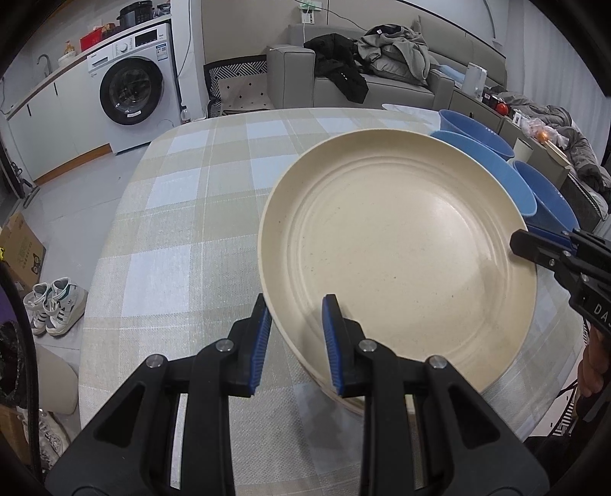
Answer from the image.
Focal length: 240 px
**Question:** Can you tell how far the spot at pixel 243,401 is from the camera?
**Answer:** ~177 millimeters.

**Question:** Give me the depth of the spot at pixel 203,178.
**Answer:** ~391 millimeters.

**Question:** what is distance between the spot at pixel 353,150 and the large cream plate @ 397,252
Not visible? Then just say "absent".
**Answer:** ~101 millimeters.

**Question:** Could you tell me how far apart the spot at pixel 315,237 and the checked tablecloth @ 183,214 really are? Not visible? Then just say "absent".
**Answer:** ~246 millimeters.

